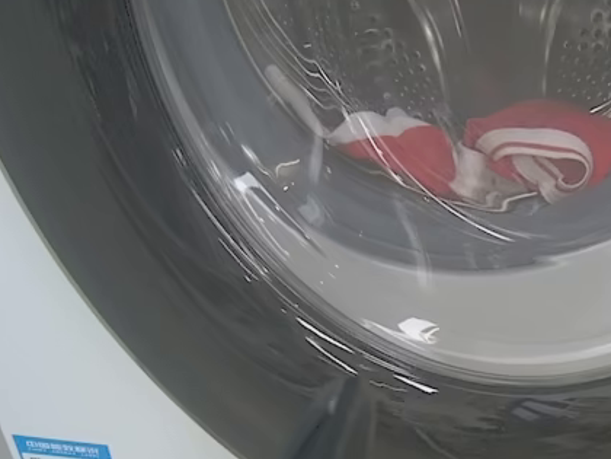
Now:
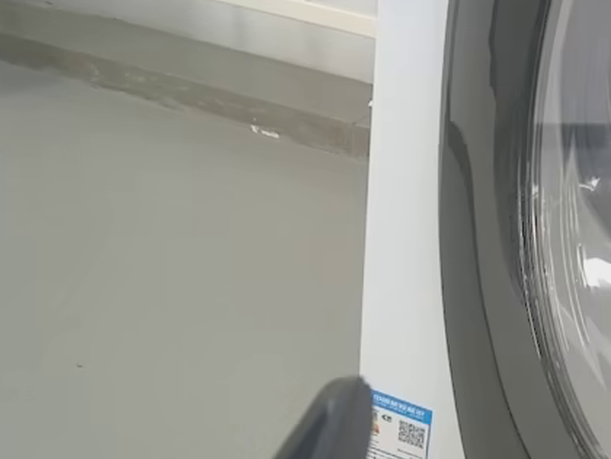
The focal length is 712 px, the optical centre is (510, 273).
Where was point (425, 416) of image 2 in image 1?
[101, 452]
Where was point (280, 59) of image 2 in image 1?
out of view
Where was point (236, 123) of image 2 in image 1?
out of view
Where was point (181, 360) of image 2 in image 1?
out of view
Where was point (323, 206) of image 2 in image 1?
out of view
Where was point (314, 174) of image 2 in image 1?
out of view
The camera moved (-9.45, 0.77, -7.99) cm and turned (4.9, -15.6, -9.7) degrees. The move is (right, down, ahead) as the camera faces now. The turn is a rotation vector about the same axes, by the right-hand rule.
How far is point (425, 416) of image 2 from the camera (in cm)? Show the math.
Same point in image 1: (101, 452)
Lens distortion: too large to triangulate
Depth ≈ 63.9 cm
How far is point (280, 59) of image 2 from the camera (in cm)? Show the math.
Same point in image 1: out of view, so can't triangulate
Depth ≈ 128.3 cm
